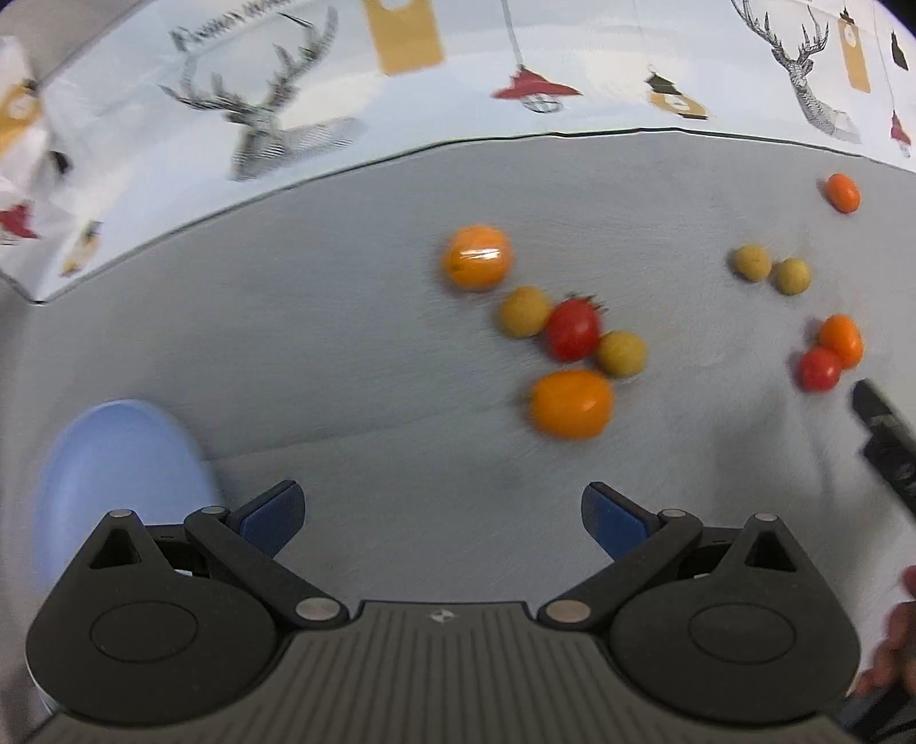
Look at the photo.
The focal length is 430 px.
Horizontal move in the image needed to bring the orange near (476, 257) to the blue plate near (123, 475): left.
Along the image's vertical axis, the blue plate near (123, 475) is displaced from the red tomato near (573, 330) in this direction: down.
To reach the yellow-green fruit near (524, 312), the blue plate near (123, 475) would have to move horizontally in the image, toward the right.
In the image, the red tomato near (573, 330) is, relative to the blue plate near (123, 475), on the right.
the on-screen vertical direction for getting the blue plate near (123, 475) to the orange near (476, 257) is up
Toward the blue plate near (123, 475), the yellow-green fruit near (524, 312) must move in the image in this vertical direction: down.
